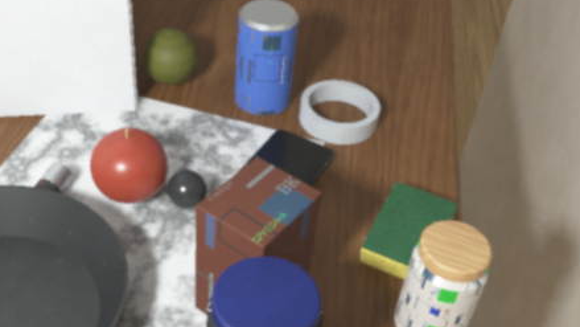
At what distance from the camera does the point at x=461, y=208 appear? (Unit: cm) Round it.
183 centimetres
nearer the camera? the can near x=266, y=56 or the point at x=38, y=289
the point at x=38, y=289
How far is the ball near x=186, y=188 away from the can near x=266, y=56? (Unit: cm) Round it.
19 centimetres
How far is the point at x=79, y=287 to the point at x=461, y=208? (Unit: cm) Round it.
133 centimetres
Depth check: which is nearer the camera, the point at x=75, y=188 or the point at x=79, y=287?
the point at x=79, y=287
